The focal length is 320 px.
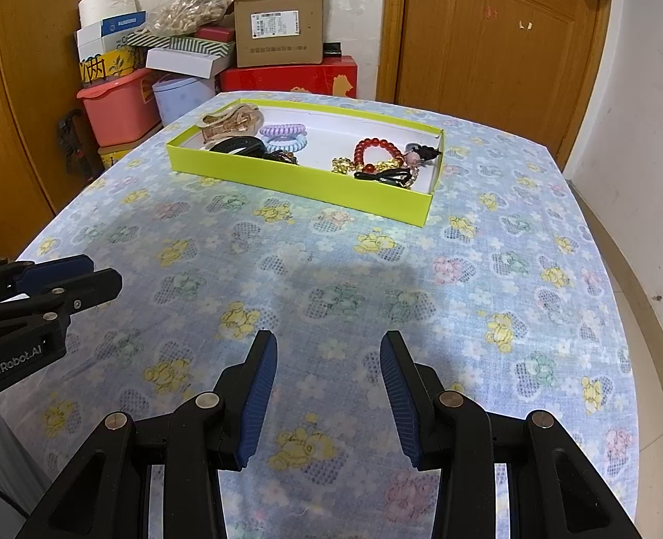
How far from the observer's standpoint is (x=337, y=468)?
135 millimetres

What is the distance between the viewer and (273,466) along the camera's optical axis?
13.4cm

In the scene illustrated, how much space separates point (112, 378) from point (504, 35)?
125.1cm

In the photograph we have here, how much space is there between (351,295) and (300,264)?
4.4 cm

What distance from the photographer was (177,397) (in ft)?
0.504

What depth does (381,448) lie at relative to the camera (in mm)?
142

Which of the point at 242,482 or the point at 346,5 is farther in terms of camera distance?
the point at 346,5

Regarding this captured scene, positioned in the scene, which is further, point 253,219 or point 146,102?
point 146,102

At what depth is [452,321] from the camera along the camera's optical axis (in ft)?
0.639

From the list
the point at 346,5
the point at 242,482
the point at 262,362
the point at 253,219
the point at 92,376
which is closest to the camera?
the point at 262,362

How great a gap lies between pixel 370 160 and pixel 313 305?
19.4 cm

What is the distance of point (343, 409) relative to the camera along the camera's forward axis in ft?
0.515

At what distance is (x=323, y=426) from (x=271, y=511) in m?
0.054

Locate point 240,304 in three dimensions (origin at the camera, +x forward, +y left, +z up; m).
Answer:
(0.199, 0.059, -0.023)

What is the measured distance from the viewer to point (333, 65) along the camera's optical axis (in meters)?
0.754

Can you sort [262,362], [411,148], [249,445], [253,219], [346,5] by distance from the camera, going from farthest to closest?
1. [346,5]
2. [411,148]
3. [253,219]
4. [262,362]
5. [249,445]

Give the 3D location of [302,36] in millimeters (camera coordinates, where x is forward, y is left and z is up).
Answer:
(688, 77, 635)

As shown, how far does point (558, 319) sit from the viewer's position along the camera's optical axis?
193mm

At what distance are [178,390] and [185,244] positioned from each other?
12.3 centimetres

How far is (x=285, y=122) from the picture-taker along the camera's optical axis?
1.259ft

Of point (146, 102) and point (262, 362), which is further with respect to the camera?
point (146, 102)

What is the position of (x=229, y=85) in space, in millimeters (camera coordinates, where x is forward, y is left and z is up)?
(764, 293, 527)

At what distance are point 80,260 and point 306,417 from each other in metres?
0.171
